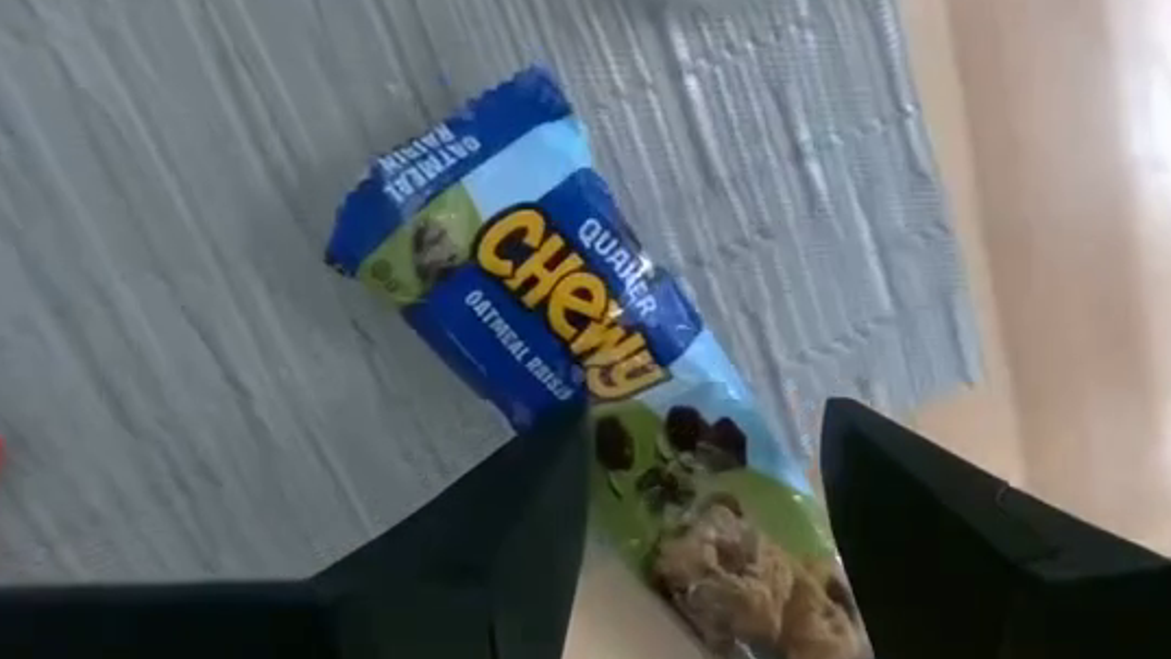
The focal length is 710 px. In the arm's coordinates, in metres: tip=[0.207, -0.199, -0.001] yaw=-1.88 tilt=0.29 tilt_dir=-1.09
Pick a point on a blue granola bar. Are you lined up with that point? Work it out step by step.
Blue granola bar: at (622, 396)
Spot straight below the gripper: (702, 427)
Gap right in the picture ~ -0.013 m
Gap up in the picture ~ 0.006 m
Picture right, in the arm's axes = (cos(yaw), sin(yaw)) = (cos(-1.88), sin(-1.88)) = (-0.304, -0.953)
Picture up, in the arm's axes = (-sin(yaw), cos(yaw)) = (0.953, -0.304)
Move = gap right * picture right + gap up * picture up = -0.013 * (-0.304, -0.953) + 0.006 * (0.953, -0.304) = (0.010, 0.011) m
New position = tip + move = (0.207, -0.199) + (0.010, 0.011) = (0.217, -0.188) m
Distance to move = sqrt(0.010**2 + 0.011**2) = 0.015 m
Lined up (within 0.02 m)? 0.015 < 0.02, so yes
